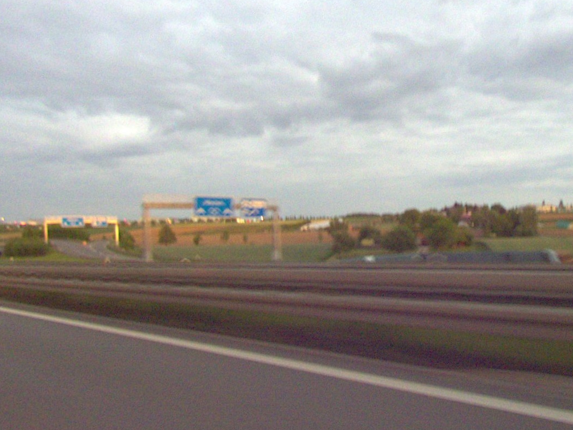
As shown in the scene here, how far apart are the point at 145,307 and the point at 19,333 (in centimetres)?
298

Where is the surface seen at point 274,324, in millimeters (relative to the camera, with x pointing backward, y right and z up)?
(-10397, -203, -2025)

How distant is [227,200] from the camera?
69909mm

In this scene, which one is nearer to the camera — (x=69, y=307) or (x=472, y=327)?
(x=472, y=327)

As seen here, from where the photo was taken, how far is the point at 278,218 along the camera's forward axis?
2874 inches

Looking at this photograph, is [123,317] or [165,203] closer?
[123,317]

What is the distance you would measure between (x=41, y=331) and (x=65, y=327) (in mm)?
575

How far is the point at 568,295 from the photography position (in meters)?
8.14

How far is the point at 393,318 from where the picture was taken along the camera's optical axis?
7.25m

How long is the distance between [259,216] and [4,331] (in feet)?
197

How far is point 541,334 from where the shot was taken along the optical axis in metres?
5.64

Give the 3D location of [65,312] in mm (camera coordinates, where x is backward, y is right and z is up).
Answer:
(-15573, -5822, -2589)

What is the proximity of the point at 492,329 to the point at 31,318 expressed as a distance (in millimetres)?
12684

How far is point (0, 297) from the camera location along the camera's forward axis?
74.6 ft

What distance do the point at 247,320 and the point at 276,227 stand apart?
63.4m

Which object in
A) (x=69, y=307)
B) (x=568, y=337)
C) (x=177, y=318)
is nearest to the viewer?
(x=568, y=337)

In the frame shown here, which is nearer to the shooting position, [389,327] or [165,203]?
[389,327]

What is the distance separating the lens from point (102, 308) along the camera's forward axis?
15.6 metres

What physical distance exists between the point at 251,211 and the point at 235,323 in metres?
60.8

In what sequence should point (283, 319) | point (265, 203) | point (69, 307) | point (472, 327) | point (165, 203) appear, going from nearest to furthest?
point (472, 327)
point (283, 319)
point (69, 307)
point (165, 203)
point (265, 203)

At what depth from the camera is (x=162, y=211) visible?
65.9 m

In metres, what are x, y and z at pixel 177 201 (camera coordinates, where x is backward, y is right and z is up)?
(-66.92, -12.41, 1.36)

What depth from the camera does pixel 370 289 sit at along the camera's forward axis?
38.5 ft
